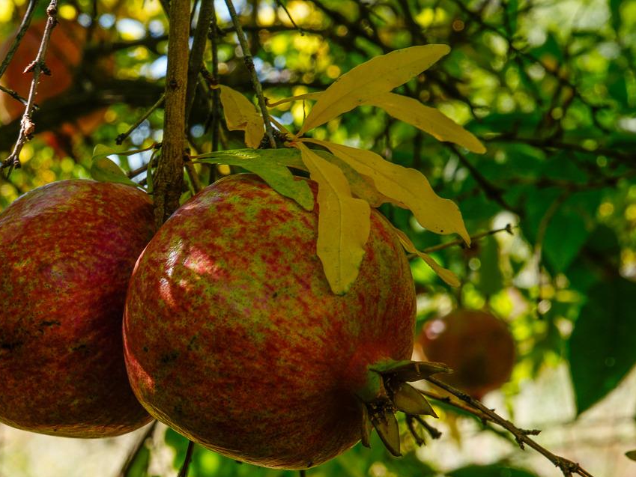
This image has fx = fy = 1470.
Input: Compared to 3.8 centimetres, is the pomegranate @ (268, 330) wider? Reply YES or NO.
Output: YES
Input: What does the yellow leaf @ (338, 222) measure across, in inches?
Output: 0.6 inches
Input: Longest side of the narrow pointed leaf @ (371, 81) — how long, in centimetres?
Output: 5.2 centimetres
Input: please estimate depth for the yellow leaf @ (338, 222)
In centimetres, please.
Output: 42.4 centimetres
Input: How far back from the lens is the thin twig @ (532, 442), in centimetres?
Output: 41.8 centimetres
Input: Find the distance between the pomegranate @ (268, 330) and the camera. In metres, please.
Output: 0.422 metres
